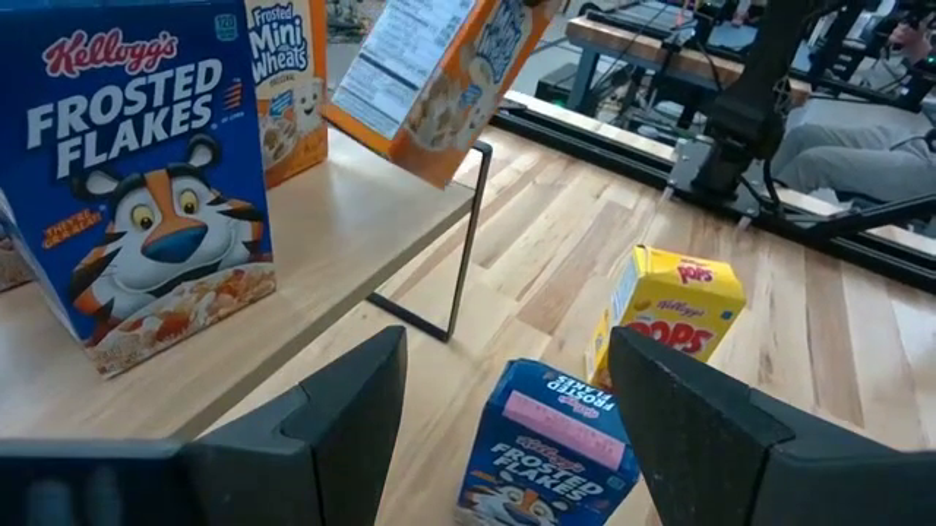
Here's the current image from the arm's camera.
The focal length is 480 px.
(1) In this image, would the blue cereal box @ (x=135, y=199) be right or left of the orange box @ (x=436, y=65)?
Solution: left
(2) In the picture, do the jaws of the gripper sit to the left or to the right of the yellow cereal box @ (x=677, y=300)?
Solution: left
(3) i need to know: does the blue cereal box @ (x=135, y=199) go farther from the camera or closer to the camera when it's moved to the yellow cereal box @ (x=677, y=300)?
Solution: farther
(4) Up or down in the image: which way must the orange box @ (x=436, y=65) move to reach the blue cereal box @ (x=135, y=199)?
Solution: down
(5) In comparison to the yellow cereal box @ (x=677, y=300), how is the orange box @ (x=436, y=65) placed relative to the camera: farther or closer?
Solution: closer
